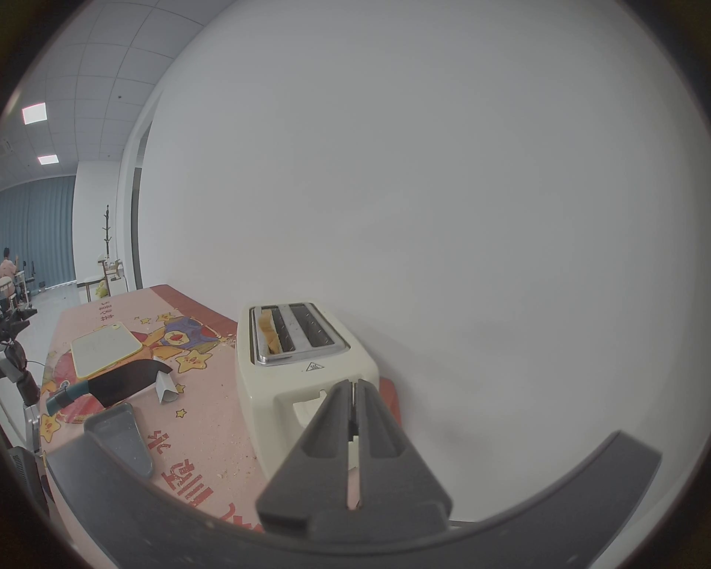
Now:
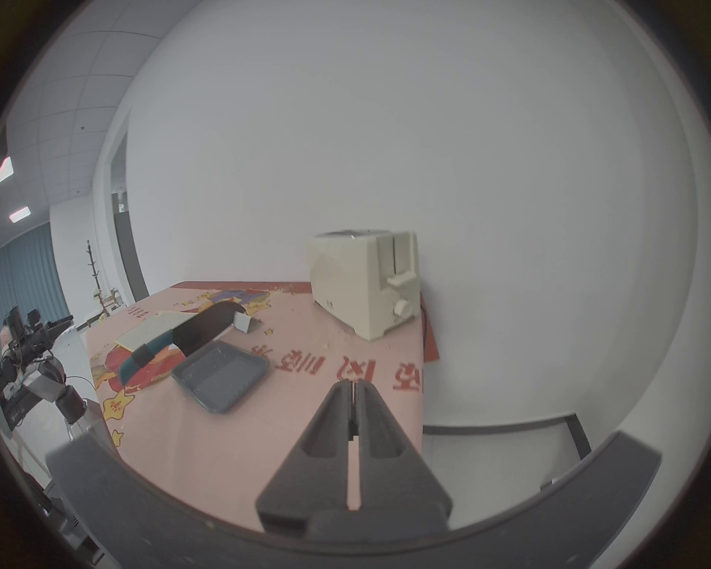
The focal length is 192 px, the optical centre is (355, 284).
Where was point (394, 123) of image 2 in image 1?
[407, 150]
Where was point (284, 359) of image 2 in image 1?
[174, 469]
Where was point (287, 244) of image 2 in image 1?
[250, 287]
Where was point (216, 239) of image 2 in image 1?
[192, 255]
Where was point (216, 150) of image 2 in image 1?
[207, 156]
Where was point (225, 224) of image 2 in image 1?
[201, 242]
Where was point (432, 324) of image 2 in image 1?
[405, 430]
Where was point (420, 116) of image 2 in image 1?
[447, 144]
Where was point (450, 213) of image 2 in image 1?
[463, 306]
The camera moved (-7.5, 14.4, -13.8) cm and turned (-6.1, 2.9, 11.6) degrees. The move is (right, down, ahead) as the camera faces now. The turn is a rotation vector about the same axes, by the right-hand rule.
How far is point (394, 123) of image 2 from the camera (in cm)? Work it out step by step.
In image 1: (407, 150)
Lens distortion: too large to triangulate
Depth by eye ≈ 38.6 cm
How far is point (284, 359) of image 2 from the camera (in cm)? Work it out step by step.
In image 1: (174, 469)
Lens distortion: too large to triangulate
Depth by eye ≈ 26.9 cm
